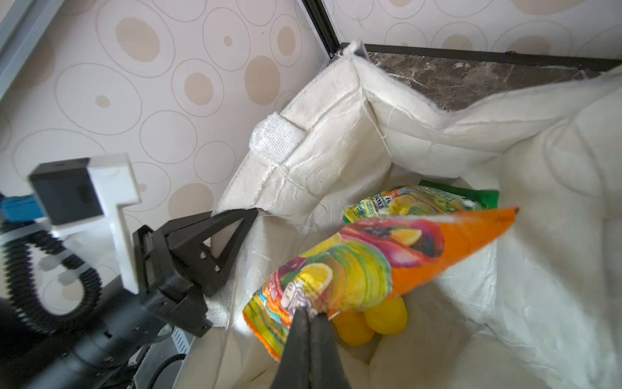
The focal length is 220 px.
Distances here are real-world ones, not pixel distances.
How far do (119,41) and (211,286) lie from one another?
1.313 feet

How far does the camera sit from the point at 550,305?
147mm

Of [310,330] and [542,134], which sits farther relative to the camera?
[542,134]

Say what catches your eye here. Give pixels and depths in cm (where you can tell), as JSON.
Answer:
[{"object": "green snack packet", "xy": [437, 198], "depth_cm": 26.0}, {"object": "orange snack packet", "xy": [403, 249]}]

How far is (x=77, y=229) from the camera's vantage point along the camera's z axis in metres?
0.14

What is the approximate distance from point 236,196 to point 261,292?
111 millimetres

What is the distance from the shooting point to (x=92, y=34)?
32.4cm

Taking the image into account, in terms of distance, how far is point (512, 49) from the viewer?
1.272 feet

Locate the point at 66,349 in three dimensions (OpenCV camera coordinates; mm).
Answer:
(-173, 104, 153)

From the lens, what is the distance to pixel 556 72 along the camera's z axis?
33.3cm

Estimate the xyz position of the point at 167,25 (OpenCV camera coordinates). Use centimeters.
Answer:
(-25.1, -27.3, 37.8)

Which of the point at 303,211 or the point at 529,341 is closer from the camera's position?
the point at 529,341

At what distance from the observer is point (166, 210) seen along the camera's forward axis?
499mm

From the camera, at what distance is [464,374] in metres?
0.19

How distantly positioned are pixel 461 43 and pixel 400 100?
43.3 cm

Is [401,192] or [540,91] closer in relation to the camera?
[540,91]

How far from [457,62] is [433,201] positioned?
319 millimetres

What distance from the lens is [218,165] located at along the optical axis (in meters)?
0.55
